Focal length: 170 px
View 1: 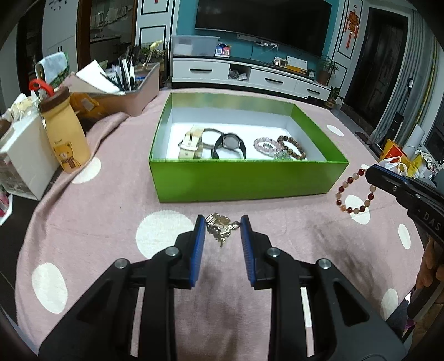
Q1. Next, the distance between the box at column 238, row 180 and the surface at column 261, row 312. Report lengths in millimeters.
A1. My estimate is 151 millimetres.

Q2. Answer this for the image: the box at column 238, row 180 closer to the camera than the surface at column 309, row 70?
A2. yes

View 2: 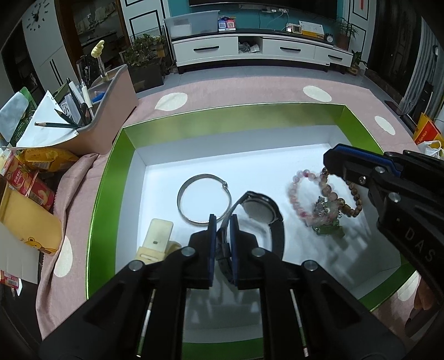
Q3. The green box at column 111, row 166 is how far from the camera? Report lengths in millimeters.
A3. Depth: 136 millimetres.

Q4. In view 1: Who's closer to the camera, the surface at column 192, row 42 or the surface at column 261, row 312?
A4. Closer: the surface at column 261, row 312

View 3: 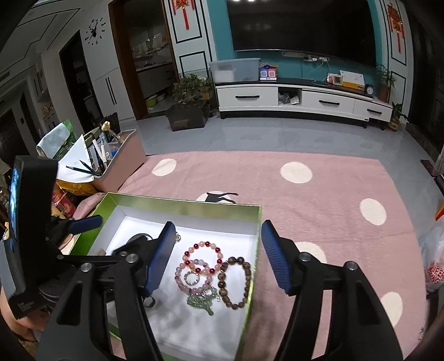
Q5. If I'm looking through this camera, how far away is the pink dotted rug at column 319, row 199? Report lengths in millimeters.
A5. Looks like 281 millimetres.

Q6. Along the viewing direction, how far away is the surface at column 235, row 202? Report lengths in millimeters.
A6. Looks like 313 millimetres.

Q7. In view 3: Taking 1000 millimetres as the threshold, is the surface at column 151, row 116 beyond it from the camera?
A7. yes

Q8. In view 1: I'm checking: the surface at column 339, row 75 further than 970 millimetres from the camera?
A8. yes

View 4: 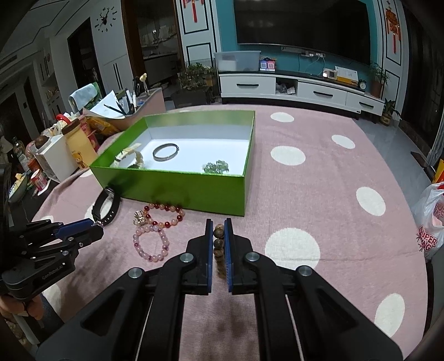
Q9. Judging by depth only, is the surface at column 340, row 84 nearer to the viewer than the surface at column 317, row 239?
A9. no

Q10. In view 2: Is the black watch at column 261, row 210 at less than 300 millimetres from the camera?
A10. yes

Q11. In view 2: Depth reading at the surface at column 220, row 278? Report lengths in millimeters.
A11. Roughly 136 millimetres.

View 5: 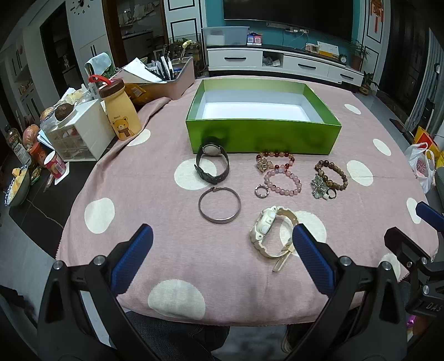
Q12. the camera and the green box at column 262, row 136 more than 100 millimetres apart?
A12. yes

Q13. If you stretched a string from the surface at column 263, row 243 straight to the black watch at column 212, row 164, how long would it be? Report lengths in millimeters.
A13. Looks like 156 millimetres.

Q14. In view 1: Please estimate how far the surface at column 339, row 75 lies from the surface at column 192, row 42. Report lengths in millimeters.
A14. That's roughly 2208 millimetres.

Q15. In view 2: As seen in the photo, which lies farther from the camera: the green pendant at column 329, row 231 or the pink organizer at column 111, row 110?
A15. The pink organizer lies farther out.

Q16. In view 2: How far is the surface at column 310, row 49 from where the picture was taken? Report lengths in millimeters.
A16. It's roughly 1217 millimetres from the lens.

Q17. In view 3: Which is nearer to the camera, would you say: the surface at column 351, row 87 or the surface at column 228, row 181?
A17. The surface at column 228, row 181 sits closer.

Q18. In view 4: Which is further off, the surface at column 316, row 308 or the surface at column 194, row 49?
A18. The surface at column 194, row 49 is further away.

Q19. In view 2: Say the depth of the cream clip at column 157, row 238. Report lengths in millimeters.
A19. Around 109 millimetres.

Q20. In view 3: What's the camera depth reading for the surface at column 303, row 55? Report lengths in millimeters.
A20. About 1269 millimetres from the camera.

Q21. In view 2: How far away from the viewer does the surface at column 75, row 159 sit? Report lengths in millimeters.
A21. Roughly 233 millimetres from the viewpoint.

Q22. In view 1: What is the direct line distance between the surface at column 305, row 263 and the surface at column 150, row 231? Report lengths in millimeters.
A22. Roughly 168 millimetres in a straight line.

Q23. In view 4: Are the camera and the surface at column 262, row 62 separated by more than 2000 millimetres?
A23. no

